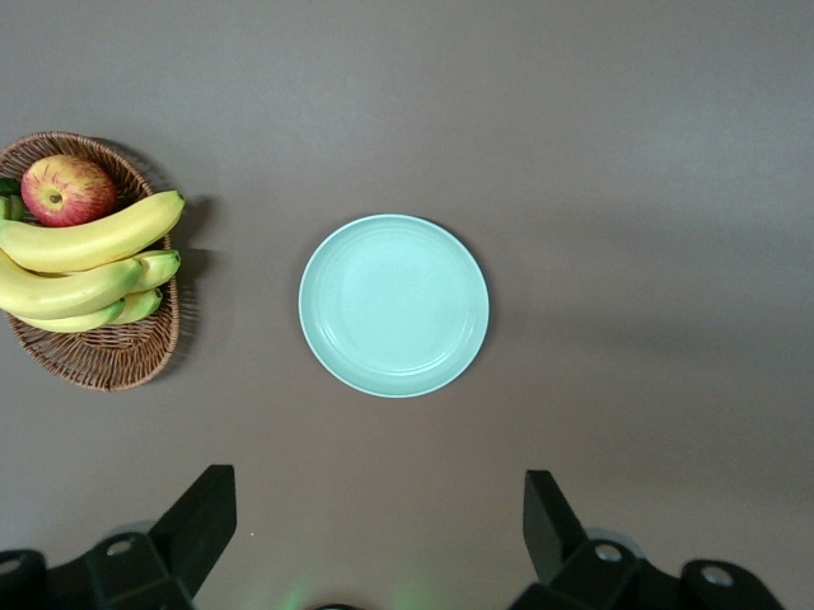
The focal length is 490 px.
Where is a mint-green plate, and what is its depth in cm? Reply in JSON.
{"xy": [394, 298], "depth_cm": 53.2}
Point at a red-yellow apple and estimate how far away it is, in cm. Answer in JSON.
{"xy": [66, 189], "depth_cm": 45.6}
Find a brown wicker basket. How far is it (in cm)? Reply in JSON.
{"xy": [108, 359], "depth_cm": 57.1}
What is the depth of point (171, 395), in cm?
59.6
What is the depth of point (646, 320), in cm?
51.9
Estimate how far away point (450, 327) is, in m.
0.533
